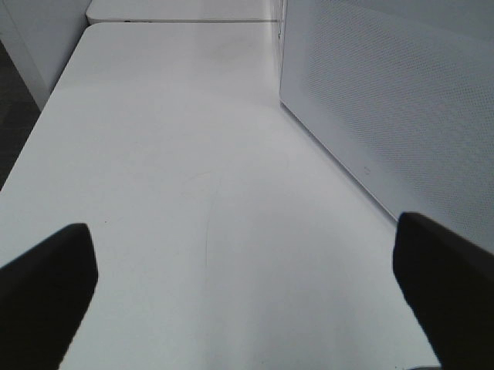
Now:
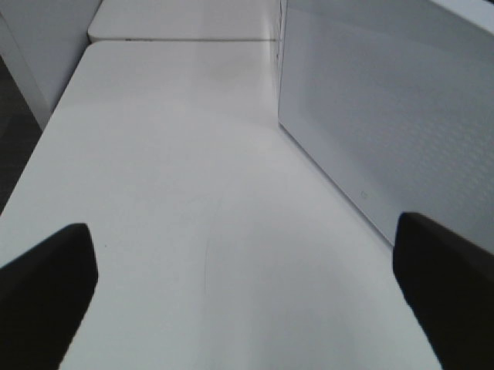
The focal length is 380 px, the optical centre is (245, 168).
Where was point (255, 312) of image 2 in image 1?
[257, 288]
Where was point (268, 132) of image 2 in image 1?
[270, 112]
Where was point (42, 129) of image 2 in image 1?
[41, 109]
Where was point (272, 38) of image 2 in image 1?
[274, 18]
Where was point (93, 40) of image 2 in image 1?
[91, 22]
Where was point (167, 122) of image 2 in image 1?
[168, 102]
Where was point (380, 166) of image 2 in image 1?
[384, 141]
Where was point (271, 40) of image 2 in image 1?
[272, 21]
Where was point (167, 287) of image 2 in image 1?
[168, 264]
